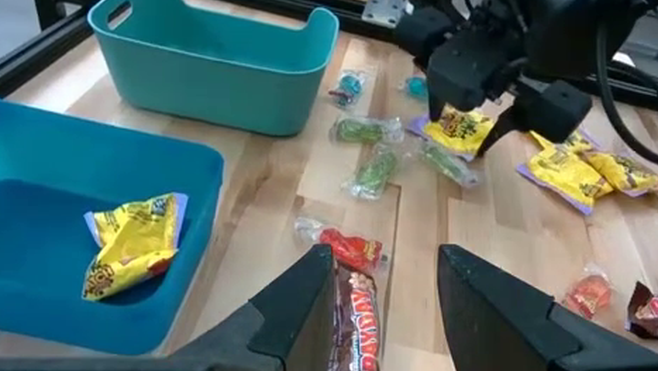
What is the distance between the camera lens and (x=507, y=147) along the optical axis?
0.481m

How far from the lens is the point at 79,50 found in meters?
0.478

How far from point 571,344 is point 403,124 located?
42.9cm

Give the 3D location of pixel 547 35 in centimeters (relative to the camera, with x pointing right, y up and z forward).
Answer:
(13.7, 9.4, 28.0)

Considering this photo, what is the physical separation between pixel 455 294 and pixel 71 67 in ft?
1.570

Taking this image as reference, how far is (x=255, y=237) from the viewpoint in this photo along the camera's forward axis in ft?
1.122

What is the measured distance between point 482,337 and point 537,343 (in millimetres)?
18

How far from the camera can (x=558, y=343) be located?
60 mm

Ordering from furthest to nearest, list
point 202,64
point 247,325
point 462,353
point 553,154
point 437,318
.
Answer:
point 553,154
point 202,64
point 437,318
point 462,353
point 247,325

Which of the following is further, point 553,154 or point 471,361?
point 553,154

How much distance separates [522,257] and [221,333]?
0.352 m

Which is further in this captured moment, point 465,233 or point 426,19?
point 426,19

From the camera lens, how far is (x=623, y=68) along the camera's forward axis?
2.095 ft

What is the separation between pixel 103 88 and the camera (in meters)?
0.439

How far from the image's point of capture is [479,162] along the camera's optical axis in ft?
1.485

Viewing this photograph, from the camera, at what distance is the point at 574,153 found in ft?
1.570

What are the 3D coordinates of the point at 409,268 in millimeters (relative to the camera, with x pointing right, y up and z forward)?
(61, -63, 344)

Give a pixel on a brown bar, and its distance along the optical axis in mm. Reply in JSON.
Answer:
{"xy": [352, 320], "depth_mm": 283}
